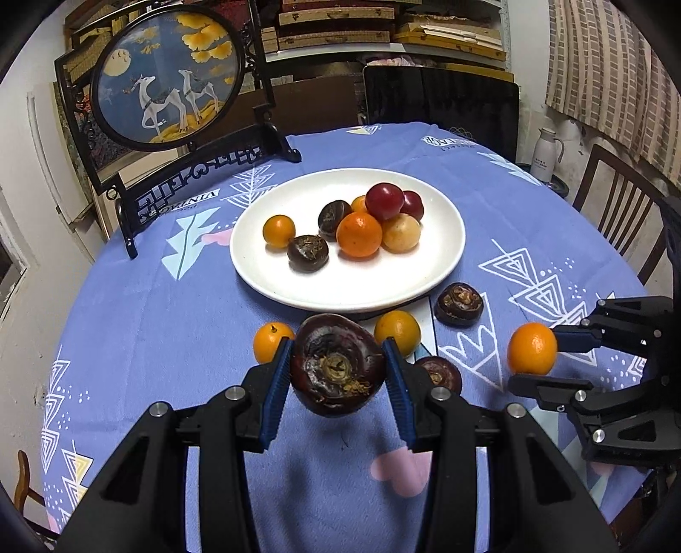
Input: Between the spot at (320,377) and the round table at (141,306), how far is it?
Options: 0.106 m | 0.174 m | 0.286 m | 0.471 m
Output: 0.286 m
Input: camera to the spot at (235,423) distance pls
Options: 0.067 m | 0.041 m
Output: 0.067 m
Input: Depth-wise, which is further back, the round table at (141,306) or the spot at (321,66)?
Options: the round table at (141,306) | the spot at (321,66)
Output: the spot at (321,66)
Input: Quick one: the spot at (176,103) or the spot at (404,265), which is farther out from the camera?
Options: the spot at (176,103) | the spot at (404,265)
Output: the spot at (176,103)
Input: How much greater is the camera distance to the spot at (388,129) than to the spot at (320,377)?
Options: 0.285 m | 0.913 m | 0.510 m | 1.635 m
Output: 0.510 m
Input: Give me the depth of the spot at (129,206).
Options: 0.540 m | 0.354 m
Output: 0.354 m
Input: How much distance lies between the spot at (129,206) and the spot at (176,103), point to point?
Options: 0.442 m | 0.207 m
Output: 0.207 m
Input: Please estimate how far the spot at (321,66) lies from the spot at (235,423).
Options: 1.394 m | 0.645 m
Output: 1.394 m
